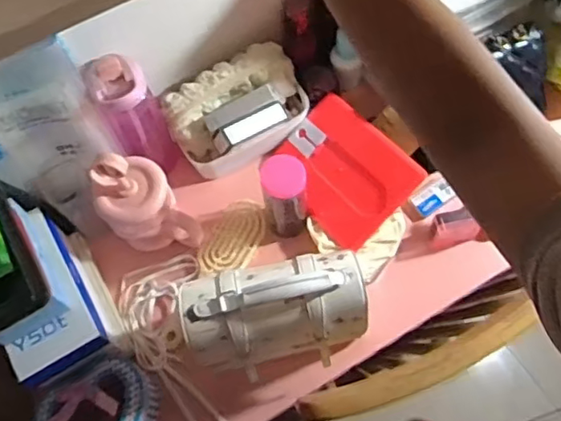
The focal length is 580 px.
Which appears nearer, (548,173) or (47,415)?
(548,173)

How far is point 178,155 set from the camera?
82.9 cm

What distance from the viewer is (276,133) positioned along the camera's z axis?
84.3cm

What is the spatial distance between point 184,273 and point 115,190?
164mm

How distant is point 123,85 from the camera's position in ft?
2.19

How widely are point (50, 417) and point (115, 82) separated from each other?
0.39 m

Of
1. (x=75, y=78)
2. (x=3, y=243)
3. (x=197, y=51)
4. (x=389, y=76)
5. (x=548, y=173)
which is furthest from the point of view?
(x=197, y=51)

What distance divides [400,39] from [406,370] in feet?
1.35

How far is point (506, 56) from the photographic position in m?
0.79

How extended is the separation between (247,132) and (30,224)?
1.001 feet

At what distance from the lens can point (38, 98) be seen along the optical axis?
63.9 cm

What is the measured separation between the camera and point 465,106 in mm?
316

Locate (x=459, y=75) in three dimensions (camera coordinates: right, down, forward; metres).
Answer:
(0.098, -0.074, 0.314)

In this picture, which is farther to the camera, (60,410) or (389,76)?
(60,410)

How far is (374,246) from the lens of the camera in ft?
2.57

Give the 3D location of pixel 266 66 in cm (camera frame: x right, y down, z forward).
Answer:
(-2.0, -20.2, 80.0)

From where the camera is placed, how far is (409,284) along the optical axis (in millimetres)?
1057

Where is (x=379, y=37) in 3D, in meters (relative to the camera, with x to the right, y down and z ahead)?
(0.059, -0.104, 0.343)

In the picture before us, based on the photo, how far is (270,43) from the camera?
812 mm

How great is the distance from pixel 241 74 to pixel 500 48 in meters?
0.36

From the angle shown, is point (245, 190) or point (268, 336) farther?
point (245, 190)

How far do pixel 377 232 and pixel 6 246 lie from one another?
0.46 metres

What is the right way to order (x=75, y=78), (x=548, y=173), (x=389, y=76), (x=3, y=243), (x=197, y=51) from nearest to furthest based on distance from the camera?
(x=548, y=173) → (x=389, y=76) → (x=3, y=243) → (x=75, y=78) → (x=197, y=51)
